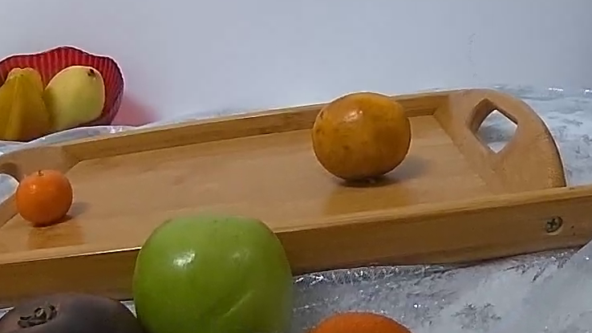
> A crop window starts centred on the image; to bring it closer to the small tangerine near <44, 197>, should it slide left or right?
Left
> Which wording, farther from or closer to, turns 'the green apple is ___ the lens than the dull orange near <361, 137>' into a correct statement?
Closer to
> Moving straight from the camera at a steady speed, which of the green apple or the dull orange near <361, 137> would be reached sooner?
The green apple
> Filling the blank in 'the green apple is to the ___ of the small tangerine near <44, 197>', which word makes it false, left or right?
Left
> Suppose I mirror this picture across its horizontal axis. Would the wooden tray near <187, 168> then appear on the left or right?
Left
